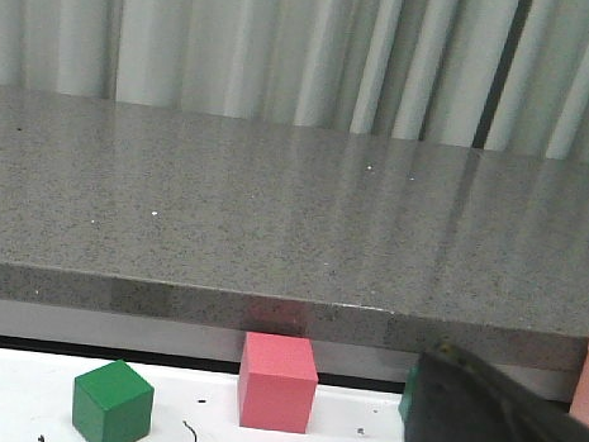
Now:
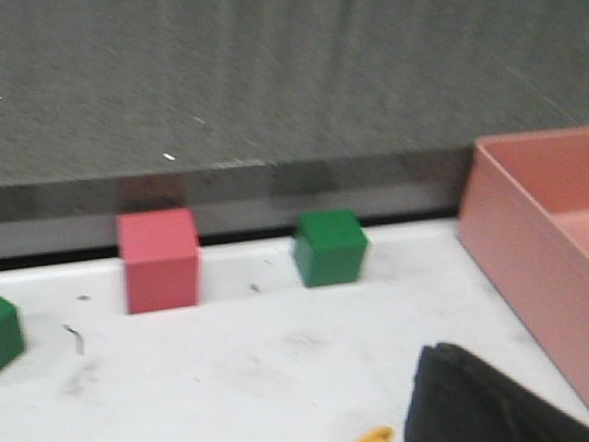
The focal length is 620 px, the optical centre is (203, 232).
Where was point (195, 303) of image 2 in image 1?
[304, 430]
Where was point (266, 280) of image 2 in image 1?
[372, 426]
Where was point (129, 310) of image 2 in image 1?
[242, 422]
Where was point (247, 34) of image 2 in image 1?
[372, 204]
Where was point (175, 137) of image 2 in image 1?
[303, 273]
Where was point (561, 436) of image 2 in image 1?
on the gripper
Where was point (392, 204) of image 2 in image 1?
hidden
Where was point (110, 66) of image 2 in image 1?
[252, 208]
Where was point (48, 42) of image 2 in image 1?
[201, 180]
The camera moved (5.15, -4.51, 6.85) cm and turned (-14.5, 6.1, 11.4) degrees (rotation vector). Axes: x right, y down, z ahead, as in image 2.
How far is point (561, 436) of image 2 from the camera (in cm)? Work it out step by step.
In image 1: it moves with the camera, so can't triangulate
Depth ≈ 7.0 cm
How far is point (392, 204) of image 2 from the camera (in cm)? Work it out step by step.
In image 1: hidden, so can't triangulate
Depth ≈ 58.4 cm
